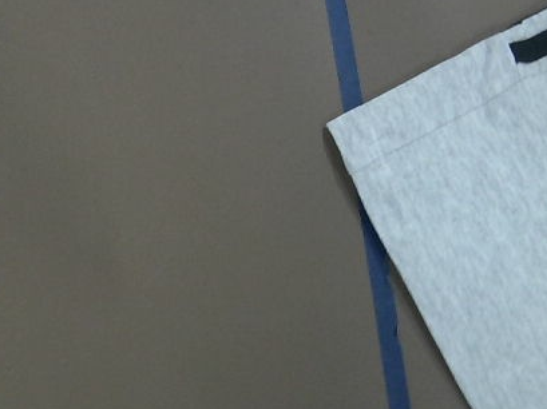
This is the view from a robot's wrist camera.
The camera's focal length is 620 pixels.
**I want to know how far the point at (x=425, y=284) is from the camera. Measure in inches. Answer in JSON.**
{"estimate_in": 11.3}

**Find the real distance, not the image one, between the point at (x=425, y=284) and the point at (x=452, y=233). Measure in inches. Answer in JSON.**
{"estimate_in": 1.1}

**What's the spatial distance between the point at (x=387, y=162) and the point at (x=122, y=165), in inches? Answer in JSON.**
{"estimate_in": 4.8}

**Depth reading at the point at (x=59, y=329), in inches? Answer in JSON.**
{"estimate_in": 10.5}

